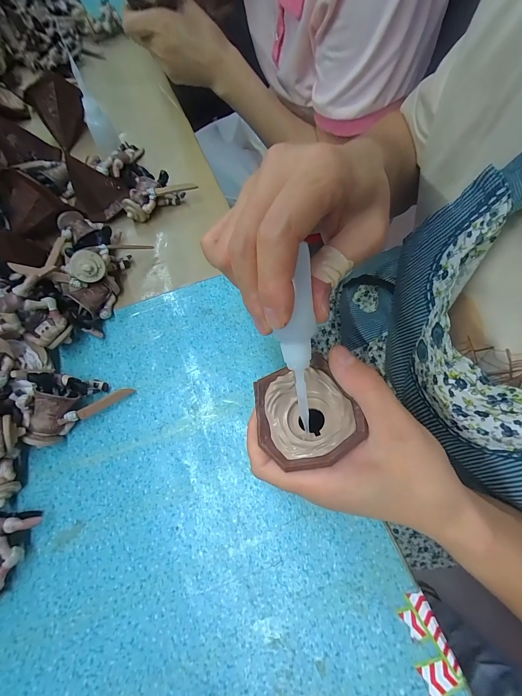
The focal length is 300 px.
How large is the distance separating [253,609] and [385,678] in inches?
3.60

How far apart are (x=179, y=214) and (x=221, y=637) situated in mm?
377

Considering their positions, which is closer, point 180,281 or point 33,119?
point 180,281

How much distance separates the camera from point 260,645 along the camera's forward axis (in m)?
0.201

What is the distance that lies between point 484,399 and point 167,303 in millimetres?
265

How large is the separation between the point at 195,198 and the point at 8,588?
38.6 centimetres

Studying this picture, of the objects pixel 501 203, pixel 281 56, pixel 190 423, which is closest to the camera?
pixel 501 203

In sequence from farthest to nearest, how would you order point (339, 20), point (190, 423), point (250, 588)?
1. point (339, 20)
2. point (190, 423)
3. point (250, 588)

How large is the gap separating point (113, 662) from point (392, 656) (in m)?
0.182

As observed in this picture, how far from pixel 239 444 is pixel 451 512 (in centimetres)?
14.9

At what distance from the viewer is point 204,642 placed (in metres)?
0.202

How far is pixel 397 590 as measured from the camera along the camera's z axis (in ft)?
0.691

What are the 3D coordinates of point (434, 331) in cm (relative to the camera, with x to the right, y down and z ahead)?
(11.0, -1.0, 19.1)

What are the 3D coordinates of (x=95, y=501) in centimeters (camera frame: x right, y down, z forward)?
(-12.9, 12.0, 23.7)

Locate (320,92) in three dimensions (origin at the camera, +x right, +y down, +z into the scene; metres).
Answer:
(0.070, -0.298, 0.353)

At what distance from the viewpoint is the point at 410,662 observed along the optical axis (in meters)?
0.195

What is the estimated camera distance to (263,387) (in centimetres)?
19.0

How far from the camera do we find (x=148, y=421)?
10.20 inches

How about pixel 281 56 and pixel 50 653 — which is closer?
pixel 50 653

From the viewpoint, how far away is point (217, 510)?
232 mm

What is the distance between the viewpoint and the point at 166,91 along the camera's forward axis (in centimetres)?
43.3

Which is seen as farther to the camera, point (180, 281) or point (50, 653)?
point (180, 281)

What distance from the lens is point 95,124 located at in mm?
345
